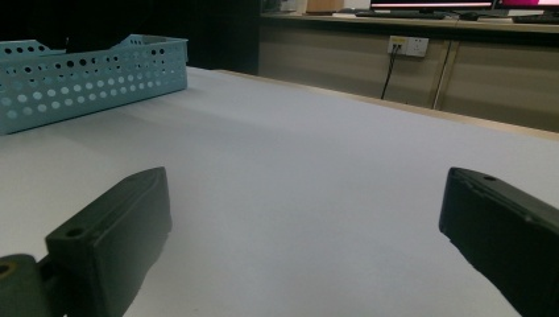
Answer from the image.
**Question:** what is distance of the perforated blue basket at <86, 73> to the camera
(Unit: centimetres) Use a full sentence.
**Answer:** The perforated blue basket at <86, 73> is at a depth of 38.5 centimetres.

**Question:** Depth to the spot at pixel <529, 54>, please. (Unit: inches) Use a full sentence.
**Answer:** From where the picture was taken, the spot at pixel <529, 54> is about 44.7 inches away.

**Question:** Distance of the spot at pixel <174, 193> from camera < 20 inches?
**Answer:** yes

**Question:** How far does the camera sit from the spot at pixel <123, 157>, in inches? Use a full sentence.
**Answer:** The camera is separated from the spot at pixel <123, 157> by 11.7 inches.

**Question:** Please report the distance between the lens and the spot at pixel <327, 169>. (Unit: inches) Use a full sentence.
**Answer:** The spot at pixel <327, 169> appears at a camera distance of 11.0 inches.

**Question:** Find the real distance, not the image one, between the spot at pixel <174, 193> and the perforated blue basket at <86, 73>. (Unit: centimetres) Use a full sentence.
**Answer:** The direct distance between the spot at pixel <174, 193> and the perforated blue basket at <86, 73> works out to 26.5 centimetres.

